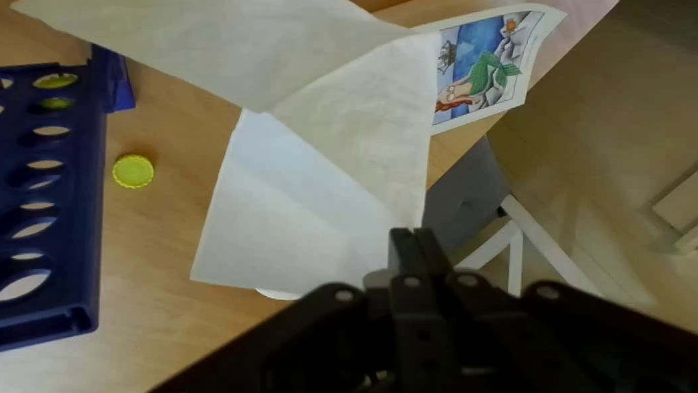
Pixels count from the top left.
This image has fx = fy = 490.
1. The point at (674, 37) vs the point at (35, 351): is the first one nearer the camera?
No.
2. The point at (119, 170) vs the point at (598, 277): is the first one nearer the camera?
Yes.
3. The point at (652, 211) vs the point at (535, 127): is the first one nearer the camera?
Yes.
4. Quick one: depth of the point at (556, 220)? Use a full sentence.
The camera sees the point at (556, 220) at a depth of 105.9 centimetres.
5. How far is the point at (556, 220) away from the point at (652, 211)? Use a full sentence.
The point at (556, 220) and the point at (652, 211) are 18.1 centimetres apart.
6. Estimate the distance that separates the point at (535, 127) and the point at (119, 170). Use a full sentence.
Measured in 3D, the distance from the point at (535, 127) to the point at (119, 170) is 98.0 centimetres.
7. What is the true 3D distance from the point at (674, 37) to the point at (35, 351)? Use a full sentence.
Measured point to point, the point at (674, 37) and the point at (35, 351) are 116.4 centimetres apart.
